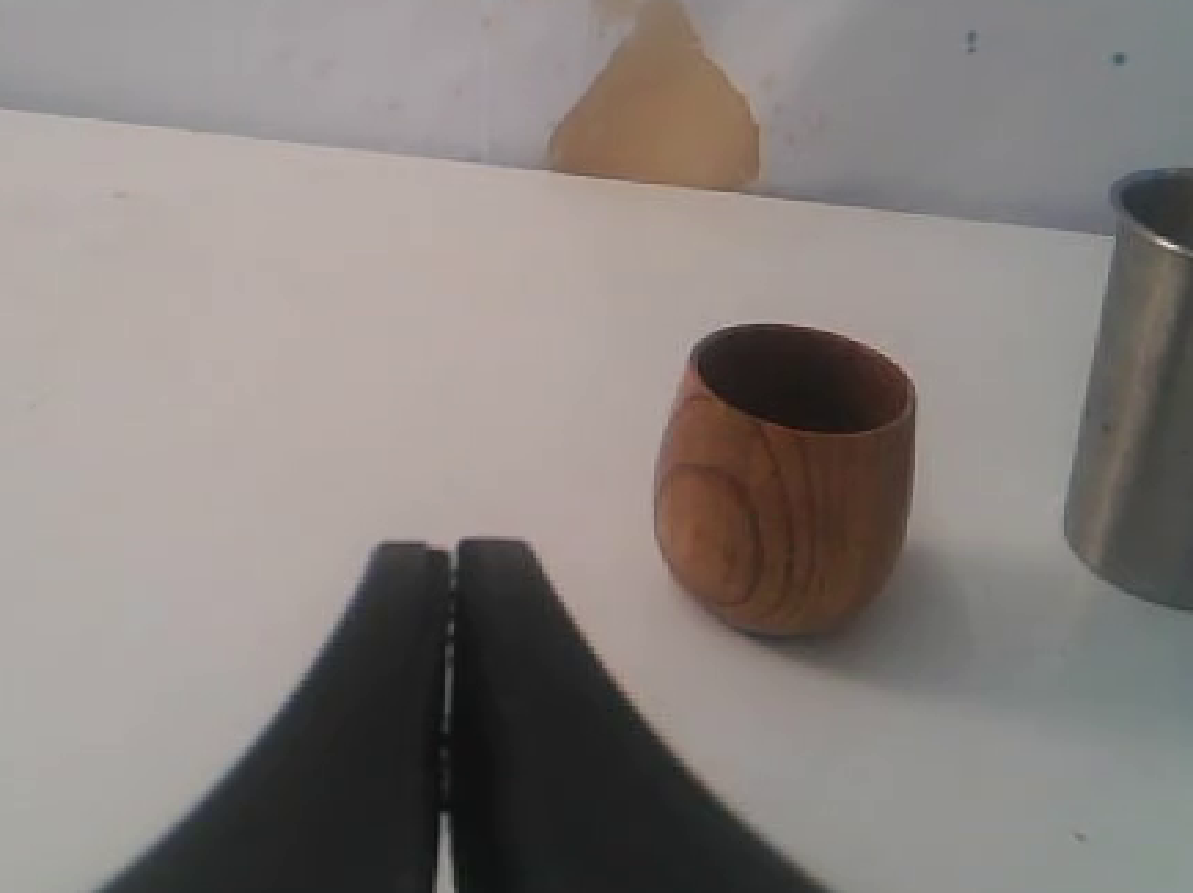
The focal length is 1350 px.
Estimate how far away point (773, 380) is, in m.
0.358
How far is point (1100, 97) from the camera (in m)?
0.568
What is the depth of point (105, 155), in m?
0.616
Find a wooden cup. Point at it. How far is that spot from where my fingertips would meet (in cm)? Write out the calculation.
Where the fingertips would meet: pixel (445, 615), depth ≈ 12.0 cm
Wooden cup: pixel (790, 438), depth ≈ 30.4 cm
Forward = object depth - fingertip depth = 30.4 - 12.0 = 18.4 cm
Right of the fingertips ≈ 8.0 cm
Down from the fingertips ≈ 0.9 cm
Total distance = √(forward² + right² + down²) = √(18.4² + 8.0² + 0.9²) = 20.1 cm
